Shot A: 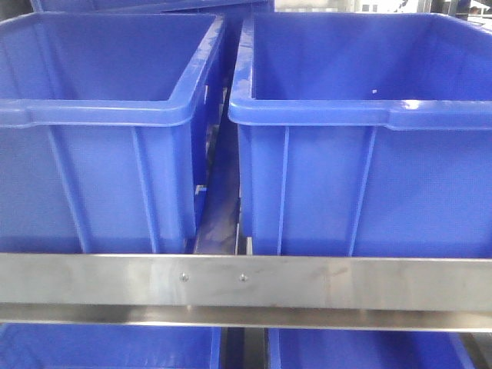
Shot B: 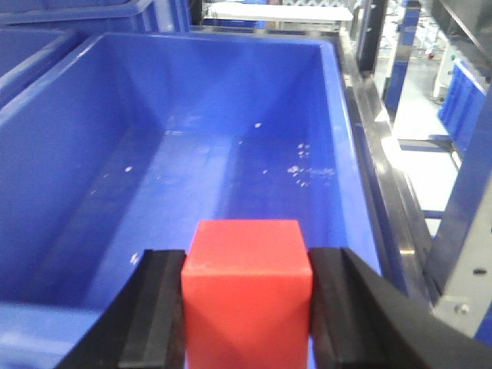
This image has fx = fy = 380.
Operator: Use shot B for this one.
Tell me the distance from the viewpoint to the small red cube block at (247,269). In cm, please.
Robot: 9.2
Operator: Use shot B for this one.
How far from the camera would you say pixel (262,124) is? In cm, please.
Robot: 63.1
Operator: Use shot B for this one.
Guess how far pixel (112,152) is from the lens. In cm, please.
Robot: 60.3
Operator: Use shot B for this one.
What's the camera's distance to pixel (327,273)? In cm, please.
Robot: 9.4
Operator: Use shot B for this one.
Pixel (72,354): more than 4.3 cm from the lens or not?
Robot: yes
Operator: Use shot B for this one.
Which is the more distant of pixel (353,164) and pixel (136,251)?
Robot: pixel (136,251)
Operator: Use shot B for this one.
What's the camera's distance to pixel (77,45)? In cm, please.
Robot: 57.2
